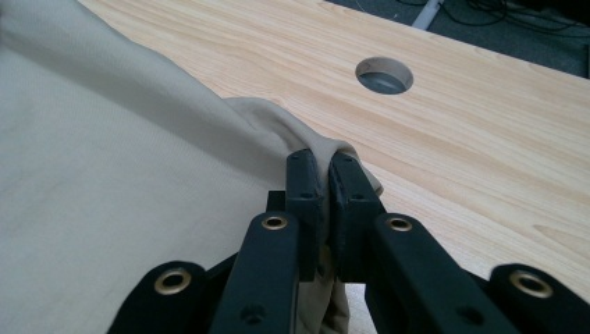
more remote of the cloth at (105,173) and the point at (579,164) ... the point at (579,164)
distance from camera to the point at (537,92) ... 254 mm
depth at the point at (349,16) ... 314 mm
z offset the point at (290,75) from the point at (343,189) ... 175 mm
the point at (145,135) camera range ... 161 mm
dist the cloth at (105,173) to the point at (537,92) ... 328 mm
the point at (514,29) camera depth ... 1473 mm
